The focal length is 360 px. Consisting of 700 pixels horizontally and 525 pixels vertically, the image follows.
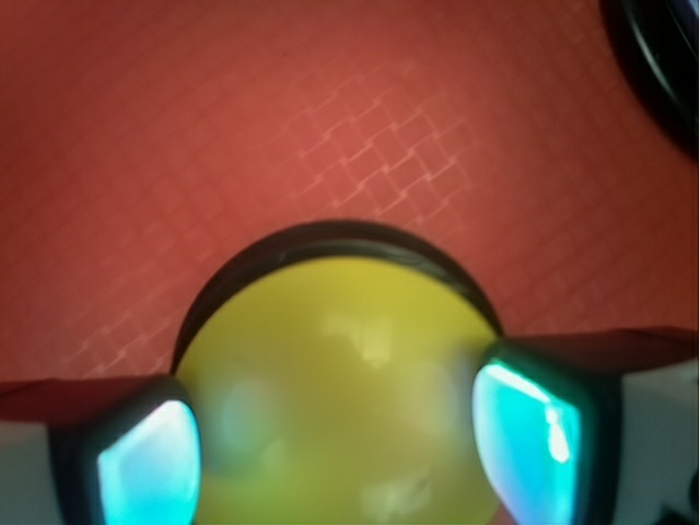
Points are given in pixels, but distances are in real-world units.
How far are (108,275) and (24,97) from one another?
0.201 ft

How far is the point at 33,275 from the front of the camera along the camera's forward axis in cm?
10.2

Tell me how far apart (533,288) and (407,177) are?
1.90 inches

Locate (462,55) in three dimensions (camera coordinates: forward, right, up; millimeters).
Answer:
(99, 37, 60)

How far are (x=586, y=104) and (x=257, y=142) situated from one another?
0.097 meters

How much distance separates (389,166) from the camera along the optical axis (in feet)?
0.329

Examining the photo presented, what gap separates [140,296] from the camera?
102mm

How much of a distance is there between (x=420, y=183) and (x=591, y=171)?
0.168 feet

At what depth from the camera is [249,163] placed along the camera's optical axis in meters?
0.100

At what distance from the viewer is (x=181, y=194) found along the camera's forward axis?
101 mm

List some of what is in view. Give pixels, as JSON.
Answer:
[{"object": "yellow button", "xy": [339, 405]}]

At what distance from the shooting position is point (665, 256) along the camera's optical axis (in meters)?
0.102

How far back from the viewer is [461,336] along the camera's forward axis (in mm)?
77

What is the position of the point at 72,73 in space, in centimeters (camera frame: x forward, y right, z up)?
(9.9, -7.7, 5.8)

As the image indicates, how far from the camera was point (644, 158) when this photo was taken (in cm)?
10.0
